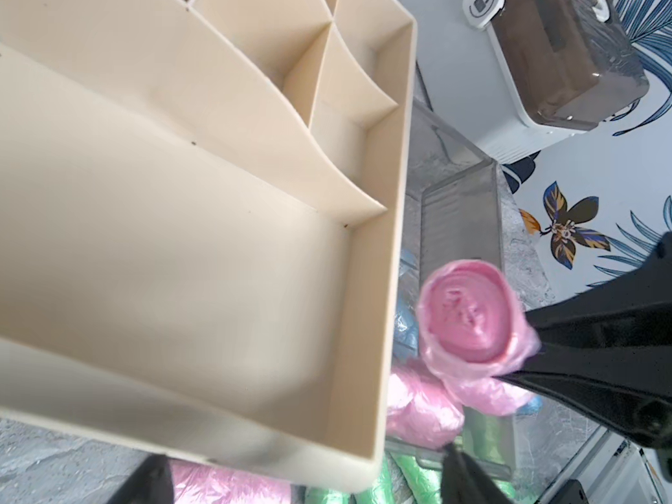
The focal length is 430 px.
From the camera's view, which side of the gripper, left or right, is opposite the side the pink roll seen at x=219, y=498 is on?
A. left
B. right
B.
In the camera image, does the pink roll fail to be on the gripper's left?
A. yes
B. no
B.
